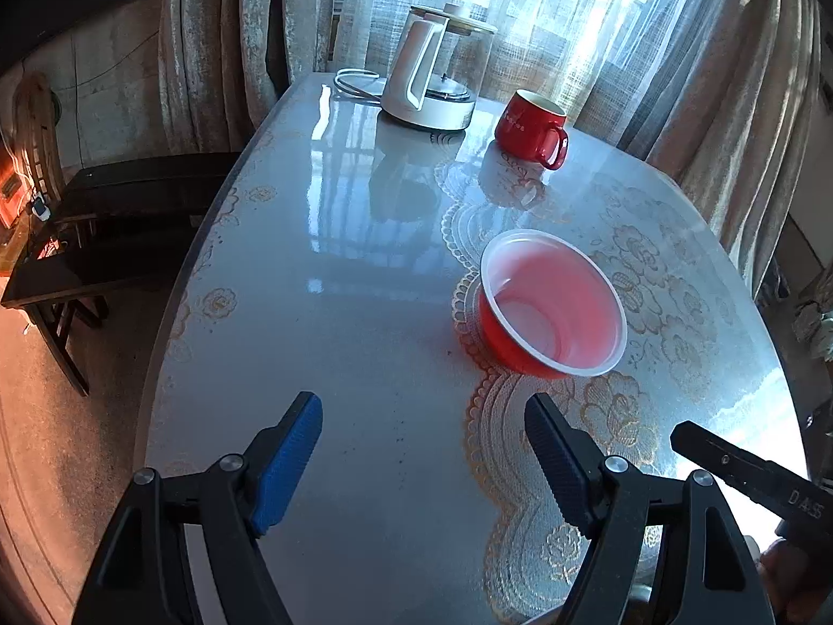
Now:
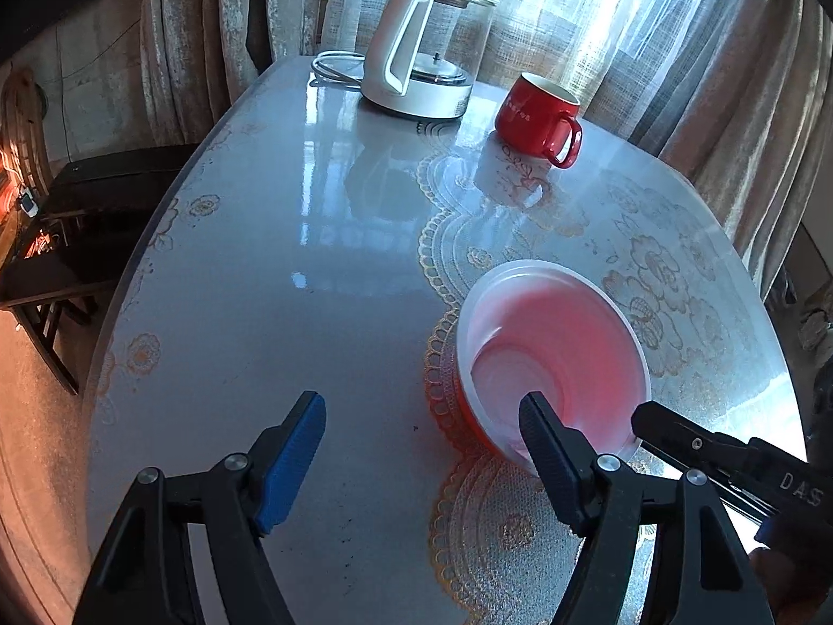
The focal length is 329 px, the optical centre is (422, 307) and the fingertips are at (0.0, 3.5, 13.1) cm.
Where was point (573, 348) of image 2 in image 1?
[565, 298]
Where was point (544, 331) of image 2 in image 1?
[543, 286]
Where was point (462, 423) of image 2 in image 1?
[485, 349]
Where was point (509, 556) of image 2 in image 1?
[530, 458]
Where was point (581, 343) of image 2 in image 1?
[570, 293]
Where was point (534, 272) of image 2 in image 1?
[533, 238]
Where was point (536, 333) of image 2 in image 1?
[536, 288]
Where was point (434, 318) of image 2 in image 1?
[456, 277]
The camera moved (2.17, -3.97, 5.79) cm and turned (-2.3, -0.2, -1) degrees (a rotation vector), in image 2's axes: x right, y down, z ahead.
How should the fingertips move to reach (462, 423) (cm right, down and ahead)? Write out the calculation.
Same point in image 1: (485, 349)
Lens distortion: small
With the camera's turn undone = (485, 349) rotated by (2.3, 0.2, 1) degrees = (485, 337)
Disparity in y = 337 − 423 = -86 px
Pixels from centre = 337 − 307 = 30 px
Depth = (focal length × move down − pixels from centre × move ahead) ÷ disparity = (329 × (-3.97) − 30 × 5.79) ÷ (-86) = (-1306.13 − 173.7) ÷ (-86) = -1479.83 ÷ (-86) = 17.2 cm
Right of the camera ≈ 2.2 cm
Down from the camera ≈ 6.4 cm
From the fingertips = (right, down, depth) − fingertips = (2.2, 6.4, 17.2) − (0.0, 3.5, 13.1) = (2.2, 2.9, 4.1) cm
Between the fingers? no
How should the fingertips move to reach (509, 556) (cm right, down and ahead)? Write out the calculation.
Same point in image 1: (530, 458)
Lens distortion: too large to triangulate
Estimated depth ≈ 13.1 cm
Right of the camera ≈ 4.5 cm
Down from the camera ≈ 13.0 cm
From the fingertips = (right, down, depth) − fingertips = (4.5, 13.0, 13.1) − (0.0, 3.5, 13.1) = (4.5, 9.5, 0.0) cm
Between the fingers? no
